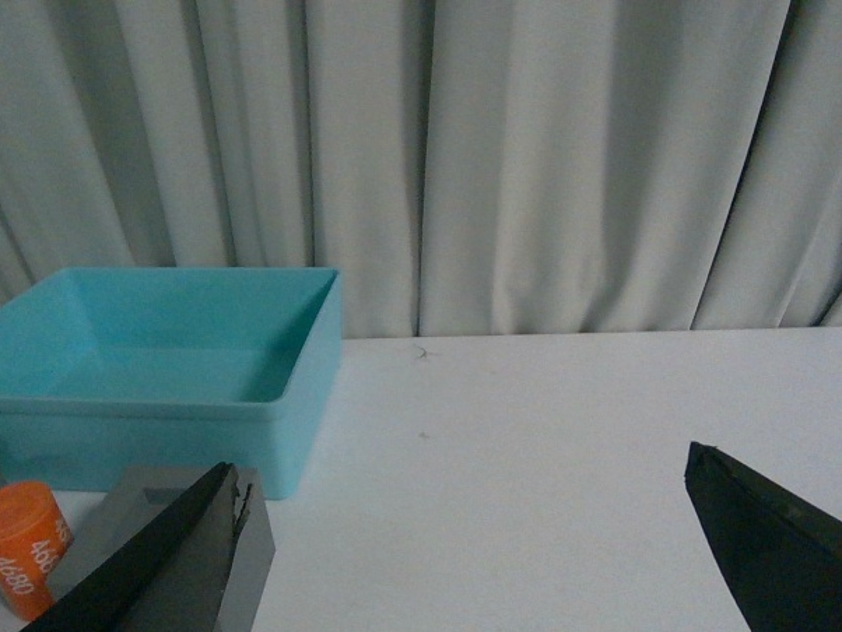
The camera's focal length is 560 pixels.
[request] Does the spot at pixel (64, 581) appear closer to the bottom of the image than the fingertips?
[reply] yes
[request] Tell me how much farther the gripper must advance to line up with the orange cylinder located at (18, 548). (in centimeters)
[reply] 14.0 centimeters
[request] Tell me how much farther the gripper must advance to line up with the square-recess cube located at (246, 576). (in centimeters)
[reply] 14.8 centimeters
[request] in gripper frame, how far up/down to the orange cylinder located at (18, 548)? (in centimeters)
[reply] down: 19.4 centimeters
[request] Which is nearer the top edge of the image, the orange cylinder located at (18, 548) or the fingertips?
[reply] the fingertips
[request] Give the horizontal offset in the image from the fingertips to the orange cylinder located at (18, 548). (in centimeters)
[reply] left: 22.7 centimeters
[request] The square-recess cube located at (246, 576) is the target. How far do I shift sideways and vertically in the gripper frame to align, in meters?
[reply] left: 0.100 meters, then down: 0.227 meters
